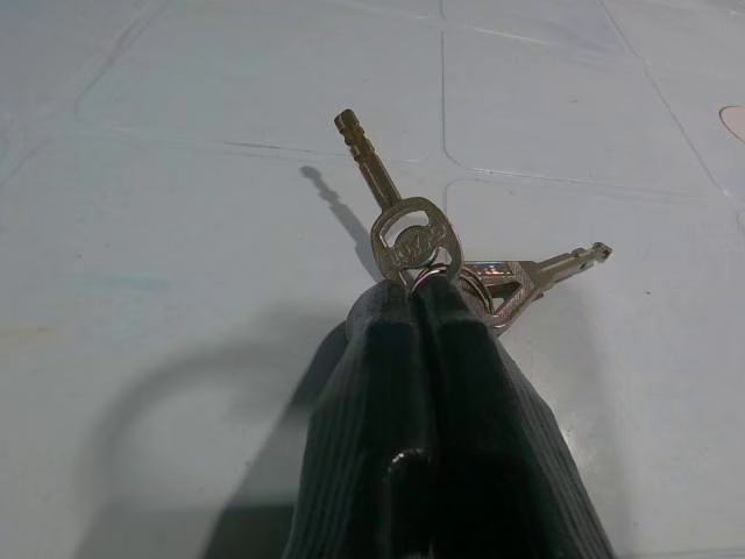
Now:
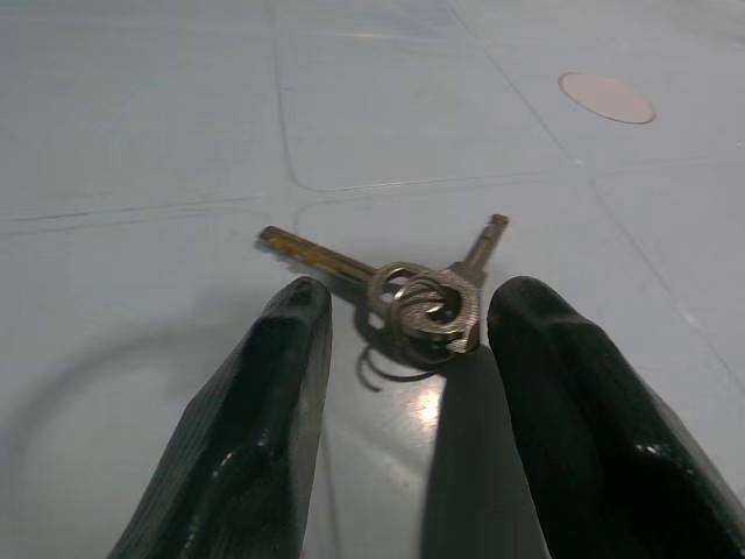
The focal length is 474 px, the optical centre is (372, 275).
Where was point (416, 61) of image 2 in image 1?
[572, 69]
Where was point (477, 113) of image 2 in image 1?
[627, 129]
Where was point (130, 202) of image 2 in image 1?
[309, 145]
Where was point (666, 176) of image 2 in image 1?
out of view
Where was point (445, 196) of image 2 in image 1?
[585, 198]
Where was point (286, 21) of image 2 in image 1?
[455, 14]
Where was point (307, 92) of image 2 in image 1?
[467, 81]
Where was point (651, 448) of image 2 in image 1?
on the gripper
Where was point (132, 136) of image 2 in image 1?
[315, 92]
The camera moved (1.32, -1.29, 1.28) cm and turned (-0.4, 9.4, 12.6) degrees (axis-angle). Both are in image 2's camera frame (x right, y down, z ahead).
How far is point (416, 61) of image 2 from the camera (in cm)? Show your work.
Match in image 1: (572, 69)
Lens distortion: small
Without the rotation = (572, 69) rotated by (0.4, -9.4, -12.6) degrees = (440, 46)
Parallax in x = 440 - 416 = 24 px
Pixels from centre = 440 - 372 = 68 px
Depth = (focal length * move right - pixels from centre * move ahead) / parallax = (474 * 1.32 - 68 * 1.28) / 24 = (625.68 - 87.04) / 24 = 538.64 / 24 = 22.4 cm
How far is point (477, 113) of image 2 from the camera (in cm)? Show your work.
Match in image 1: (627, 129)
Lens distortion: small
Without the rotation = (627, 129) rotated by (0.4, -9.4, -12.6) degrees = (500, 94)
Parallax in x = 500 - 477 = 23 px
Pixels from centre = 500 - 372 = 128 px
Depth = (focal length * move right - pixels from centre * move ahead) / parallax = (474 * 1.32 - 128 * 1.28) / 23 = (625.68 - 163.84) / 23 = 461.84 / 23 = 20.1 cm
